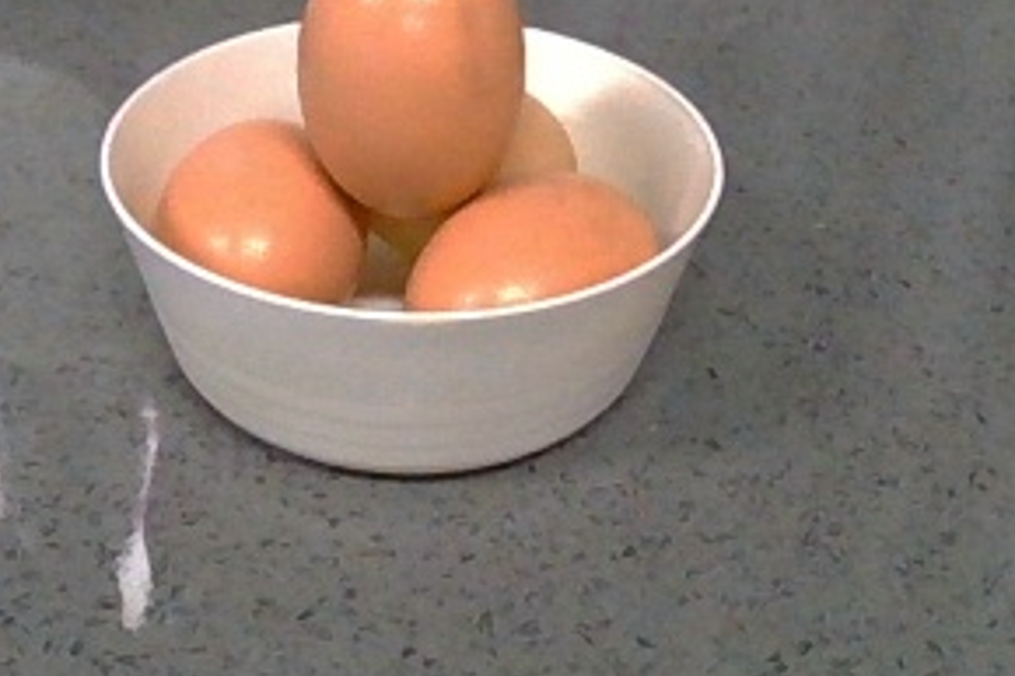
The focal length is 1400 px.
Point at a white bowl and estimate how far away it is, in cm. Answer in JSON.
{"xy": [358, 387], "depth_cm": 23.4}
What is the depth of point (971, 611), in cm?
22.8
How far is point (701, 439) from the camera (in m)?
0.27
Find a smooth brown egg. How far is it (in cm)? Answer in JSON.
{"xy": [554, 236], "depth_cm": 25.0}
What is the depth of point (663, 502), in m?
0.25
